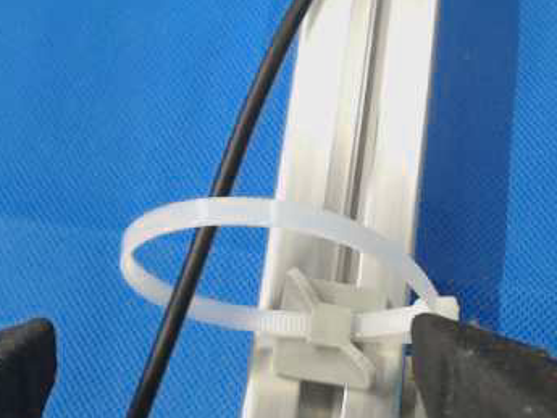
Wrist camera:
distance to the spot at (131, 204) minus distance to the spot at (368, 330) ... 5.0 cm.
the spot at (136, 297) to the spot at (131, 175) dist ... 3.1 cm.
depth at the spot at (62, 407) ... 22.5 cm.
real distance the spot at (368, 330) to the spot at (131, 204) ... 7.6 cm.
